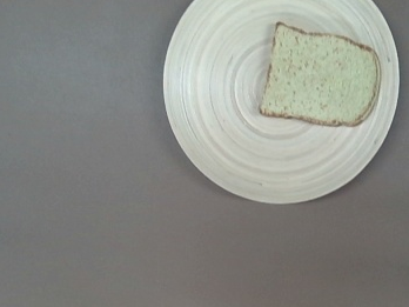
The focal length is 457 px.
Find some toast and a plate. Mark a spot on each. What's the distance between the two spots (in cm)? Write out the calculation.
Toast: at (320, 75), depth ~ 58.6 cm
Plate: at (227, 95), depth ~ 61.2 cm
Difference across the image ~ 12.3 cm
Depth difference = 61.2 - 58.6 = 2.6 cm
Total distance = sqrt(difference across the image**2 + depth difference**2) = sqrt(12.3**2 + 2.6**2) = 12.6 cm
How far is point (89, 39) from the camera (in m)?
0.615
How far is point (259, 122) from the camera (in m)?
0.620
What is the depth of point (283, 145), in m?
0.623
